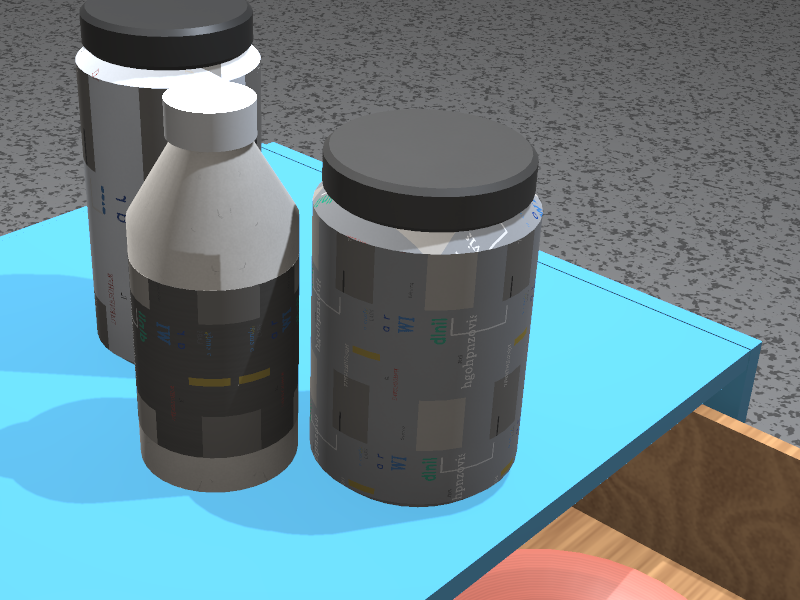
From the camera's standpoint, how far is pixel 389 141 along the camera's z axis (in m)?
0.42

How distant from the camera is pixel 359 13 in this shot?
2.98 meters

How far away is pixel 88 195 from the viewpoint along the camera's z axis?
49.8 centimetres

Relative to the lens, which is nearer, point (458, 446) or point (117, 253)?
point (458, 446)

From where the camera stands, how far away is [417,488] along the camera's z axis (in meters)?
0.44

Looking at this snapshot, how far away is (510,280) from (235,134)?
99mm

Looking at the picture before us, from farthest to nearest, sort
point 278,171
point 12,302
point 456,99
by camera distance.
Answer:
point 456,99
point 278,171
point 12,302

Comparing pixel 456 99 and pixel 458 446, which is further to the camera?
pixel 456 99

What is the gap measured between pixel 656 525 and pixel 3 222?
5.087 ft

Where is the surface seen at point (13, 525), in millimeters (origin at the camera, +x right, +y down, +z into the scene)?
(-130, 76, 435)

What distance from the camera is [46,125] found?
230.5cm

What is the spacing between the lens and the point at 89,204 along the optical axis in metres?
0.50

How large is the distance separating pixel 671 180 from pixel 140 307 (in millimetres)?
1878

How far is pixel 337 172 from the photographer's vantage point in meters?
0.41

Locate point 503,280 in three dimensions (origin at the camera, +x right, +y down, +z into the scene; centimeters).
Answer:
(3.3, -0.6, 41.2)

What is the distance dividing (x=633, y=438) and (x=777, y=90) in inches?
90.64

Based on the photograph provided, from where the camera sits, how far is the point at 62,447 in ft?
1.56
